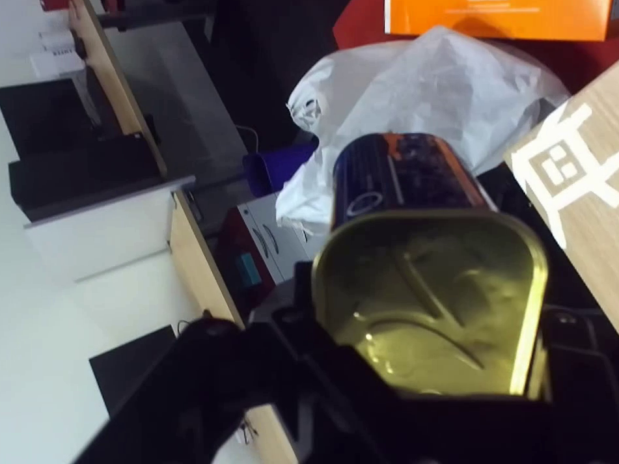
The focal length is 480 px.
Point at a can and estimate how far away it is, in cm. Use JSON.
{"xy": [430, 266], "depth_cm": 14.4}
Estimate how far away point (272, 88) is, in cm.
239.6
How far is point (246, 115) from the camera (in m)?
2.794
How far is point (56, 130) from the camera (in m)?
2.601
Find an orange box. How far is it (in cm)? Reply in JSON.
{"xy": [525, 17], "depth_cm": 53.6}
